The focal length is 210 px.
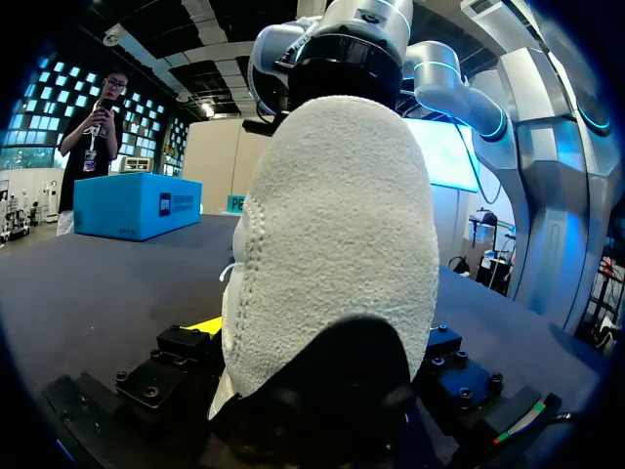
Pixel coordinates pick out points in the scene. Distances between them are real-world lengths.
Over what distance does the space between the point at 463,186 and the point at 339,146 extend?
6.415ft

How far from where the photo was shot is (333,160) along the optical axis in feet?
0.199

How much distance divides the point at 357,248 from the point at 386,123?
0.151 feet

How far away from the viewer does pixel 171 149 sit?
4.776 m

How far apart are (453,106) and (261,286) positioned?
53.0cm

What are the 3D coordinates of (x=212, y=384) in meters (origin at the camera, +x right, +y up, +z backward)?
(-0.047, -0.069, -0.071)

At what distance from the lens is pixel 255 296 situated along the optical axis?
0.199ft

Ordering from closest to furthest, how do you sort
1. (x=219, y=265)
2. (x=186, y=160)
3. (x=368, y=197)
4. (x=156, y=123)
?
(x=368, y=197), (x=219, y=265), (x=186, y=160), (x=156, y=123)

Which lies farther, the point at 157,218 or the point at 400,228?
the point at 157,218

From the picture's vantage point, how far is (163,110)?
13.644ft

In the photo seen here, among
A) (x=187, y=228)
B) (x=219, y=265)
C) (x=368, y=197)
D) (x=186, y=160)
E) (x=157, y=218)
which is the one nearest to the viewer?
(x=368, y=197)

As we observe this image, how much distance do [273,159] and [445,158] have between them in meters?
1.987

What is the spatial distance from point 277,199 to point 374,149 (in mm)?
35

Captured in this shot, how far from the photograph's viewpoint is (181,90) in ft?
12.878

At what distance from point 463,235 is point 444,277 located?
2844mm

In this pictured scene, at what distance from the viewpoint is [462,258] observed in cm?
215.9

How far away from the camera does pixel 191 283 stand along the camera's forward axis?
0.200 m

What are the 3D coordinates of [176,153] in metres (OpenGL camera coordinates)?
(-4.113, 2.607, -4.936)

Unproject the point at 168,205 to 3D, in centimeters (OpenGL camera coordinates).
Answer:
(-35.8, 8.4, -42.5)

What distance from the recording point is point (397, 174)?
0.062m

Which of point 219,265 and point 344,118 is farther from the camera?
point 219,265

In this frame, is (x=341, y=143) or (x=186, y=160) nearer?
(x=341, y=143)

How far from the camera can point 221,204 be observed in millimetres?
2341
